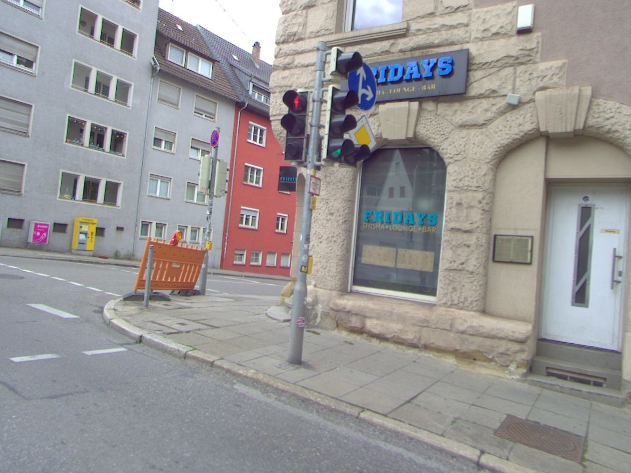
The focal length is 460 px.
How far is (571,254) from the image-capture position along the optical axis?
6.08 meters

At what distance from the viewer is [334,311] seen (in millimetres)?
7128

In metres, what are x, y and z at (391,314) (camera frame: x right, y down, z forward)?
(1.09, 1.07, 6.63)

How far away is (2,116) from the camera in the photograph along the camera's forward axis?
68.8 ft

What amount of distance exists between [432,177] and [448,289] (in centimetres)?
164

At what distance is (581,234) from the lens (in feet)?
19.8

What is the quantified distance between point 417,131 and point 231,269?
27.0 m

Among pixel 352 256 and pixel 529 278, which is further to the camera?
pixel 352 256

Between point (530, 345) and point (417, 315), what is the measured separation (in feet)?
4.80

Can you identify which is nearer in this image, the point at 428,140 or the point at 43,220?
the point at 428,140

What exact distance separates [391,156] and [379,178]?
1.28 feet

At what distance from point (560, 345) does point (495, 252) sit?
141cm

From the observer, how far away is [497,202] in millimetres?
6245

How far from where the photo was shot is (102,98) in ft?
80.8

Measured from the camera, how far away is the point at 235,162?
32249mm

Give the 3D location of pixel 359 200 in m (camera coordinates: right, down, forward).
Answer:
(0.71, -0.56, 7.43)

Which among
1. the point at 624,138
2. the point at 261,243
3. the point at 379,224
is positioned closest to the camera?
the point at 624,138

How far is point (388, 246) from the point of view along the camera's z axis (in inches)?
284

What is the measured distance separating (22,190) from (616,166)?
77.7 ft

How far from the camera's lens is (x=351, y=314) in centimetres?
697

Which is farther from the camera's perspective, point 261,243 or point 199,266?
point 261,243

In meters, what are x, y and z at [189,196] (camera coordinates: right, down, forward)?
(-8.12, -2.46, 30.00)

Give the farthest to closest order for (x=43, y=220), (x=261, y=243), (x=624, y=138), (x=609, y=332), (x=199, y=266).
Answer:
(x=261, y=243), (x=43, y=220), (x=199, y=266), (x=609, y=332), (x=624, y=138)
